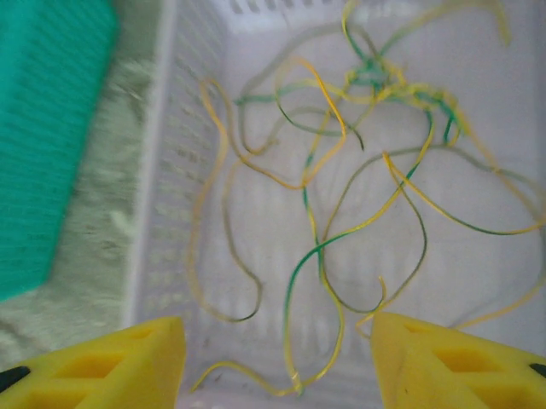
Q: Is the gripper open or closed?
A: The gripper is open, with a wide gap between its two fingers.
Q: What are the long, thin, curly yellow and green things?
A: They look like loose wires or thin cords.
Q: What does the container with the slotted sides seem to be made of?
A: It seems to be made of plastic.
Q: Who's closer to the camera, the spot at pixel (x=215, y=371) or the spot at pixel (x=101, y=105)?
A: The spot at pixel (x=215, y=371)
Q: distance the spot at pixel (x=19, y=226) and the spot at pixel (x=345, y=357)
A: Approximately 27 centimeters
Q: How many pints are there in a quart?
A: There are two pints in a quart.
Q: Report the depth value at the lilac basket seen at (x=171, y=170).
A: Approximately 22 centimeters
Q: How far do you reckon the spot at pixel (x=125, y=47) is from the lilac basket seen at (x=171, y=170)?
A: Approximately 19 centimeters
